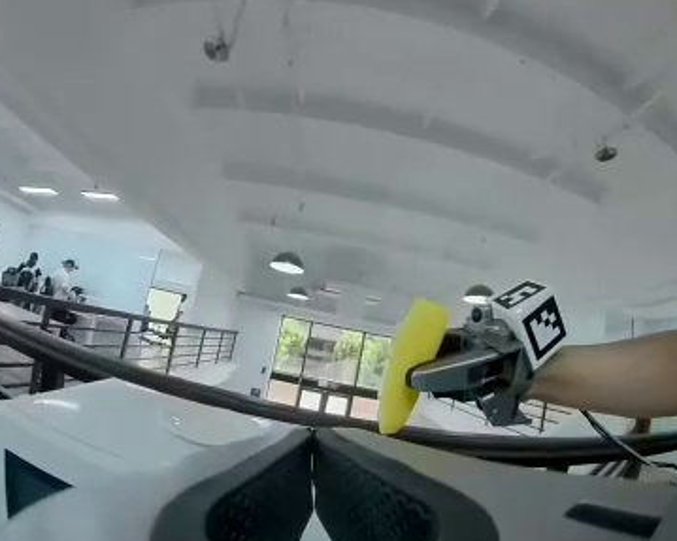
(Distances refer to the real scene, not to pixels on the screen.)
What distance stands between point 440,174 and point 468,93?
127.2 cm

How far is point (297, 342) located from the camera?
6925mm

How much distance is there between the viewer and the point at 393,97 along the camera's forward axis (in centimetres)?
289.4

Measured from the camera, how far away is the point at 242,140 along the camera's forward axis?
369.8 centimetres

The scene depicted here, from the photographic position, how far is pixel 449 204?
14.390ft

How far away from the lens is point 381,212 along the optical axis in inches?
192.24

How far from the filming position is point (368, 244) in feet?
19.26

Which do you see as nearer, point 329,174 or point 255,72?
point 255,72

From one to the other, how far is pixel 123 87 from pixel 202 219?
257.8 centimetres

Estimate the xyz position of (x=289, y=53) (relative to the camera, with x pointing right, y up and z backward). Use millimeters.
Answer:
(-438, 2177, -2465)

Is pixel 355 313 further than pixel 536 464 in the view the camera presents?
Yes

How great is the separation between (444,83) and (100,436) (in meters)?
3.46

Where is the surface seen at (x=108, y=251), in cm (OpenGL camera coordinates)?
(-464.6, 46.3, -473.0)

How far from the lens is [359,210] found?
495.7 cm

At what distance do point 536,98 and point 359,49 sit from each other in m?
1.85

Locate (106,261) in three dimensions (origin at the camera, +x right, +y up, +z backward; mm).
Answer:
(-4645, 266, -4671)

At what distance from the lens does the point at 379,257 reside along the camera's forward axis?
6432mm

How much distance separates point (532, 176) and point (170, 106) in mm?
4673

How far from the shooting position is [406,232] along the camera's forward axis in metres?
5.36

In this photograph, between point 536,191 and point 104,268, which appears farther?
point 104,268

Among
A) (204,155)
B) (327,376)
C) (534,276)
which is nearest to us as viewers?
(204,155)

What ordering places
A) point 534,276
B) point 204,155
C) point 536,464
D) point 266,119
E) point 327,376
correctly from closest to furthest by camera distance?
point 536,464 < point 266,119 < point 204,155 < point 534,276 < point 327,376

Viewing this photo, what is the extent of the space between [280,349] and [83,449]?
22.924 ft
